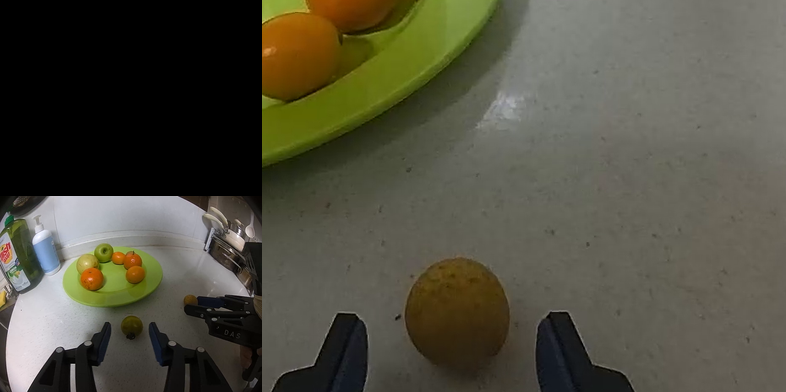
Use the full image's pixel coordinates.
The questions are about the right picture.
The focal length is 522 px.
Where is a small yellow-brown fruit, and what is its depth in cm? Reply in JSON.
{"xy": [455, 313], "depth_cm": 11.6}
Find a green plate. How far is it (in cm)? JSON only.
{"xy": [444, 29], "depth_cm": 18.5}
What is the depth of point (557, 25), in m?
0.207
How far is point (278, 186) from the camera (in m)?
0.175
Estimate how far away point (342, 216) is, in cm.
16.4
